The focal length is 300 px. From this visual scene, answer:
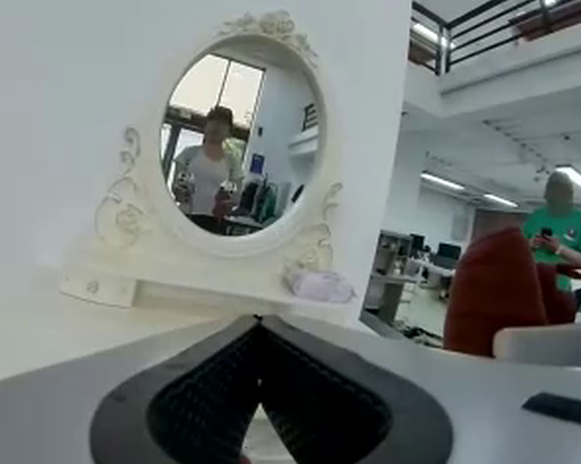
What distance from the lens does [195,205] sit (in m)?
0.752

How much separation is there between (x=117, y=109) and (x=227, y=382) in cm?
75.1

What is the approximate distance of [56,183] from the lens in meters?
0.595

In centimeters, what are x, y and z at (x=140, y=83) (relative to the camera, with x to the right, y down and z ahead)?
(-37.5, -36.6, 62.3)

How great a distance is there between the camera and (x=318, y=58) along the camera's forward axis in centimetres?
76.0

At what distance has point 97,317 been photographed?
1.795ft

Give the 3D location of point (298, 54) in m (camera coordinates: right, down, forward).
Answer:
(0.032, -0.494, 0.734)

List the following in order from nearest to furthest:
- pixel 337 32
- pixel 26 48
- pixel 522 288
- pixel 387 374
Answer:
pixel 387 374
pixel 522 288
pixel 26 48
pixel 337 32

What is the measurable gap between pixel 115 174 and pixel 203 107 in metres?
0.293

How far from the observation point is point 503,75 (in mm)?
2356

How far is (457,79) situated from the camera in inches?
107.00

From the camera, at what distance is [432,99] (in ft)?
9.609

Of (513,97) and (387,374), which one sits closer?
(387,374)

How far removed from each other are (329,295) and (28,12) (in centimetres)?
112.1

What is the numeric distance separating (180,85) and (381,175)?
2.164 ft

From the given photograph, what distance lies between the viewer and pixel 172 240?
2.360ft

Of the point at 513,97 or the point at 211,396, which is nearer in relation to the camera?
the point at 211,396
